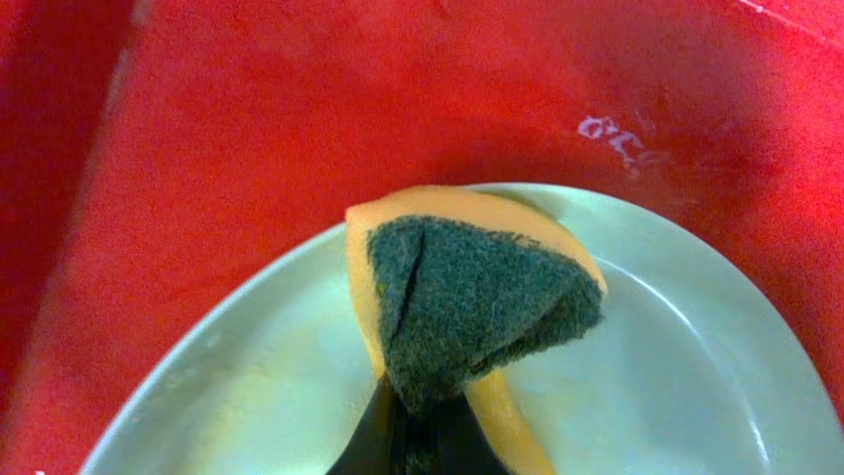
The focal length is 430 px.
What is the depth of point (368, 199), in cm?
10.9
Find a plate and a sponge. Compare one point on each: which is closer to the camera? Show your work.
Plate: pixel (683, 393), depth: about 11.8 cm
Sponge: pixel (479, 285), depth: about 7.9 cm
Compare the depths: 7.9 < 11.8
Answer: sponge
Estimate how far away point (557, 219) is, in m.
0.105
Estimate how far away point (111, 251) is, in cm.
9.3
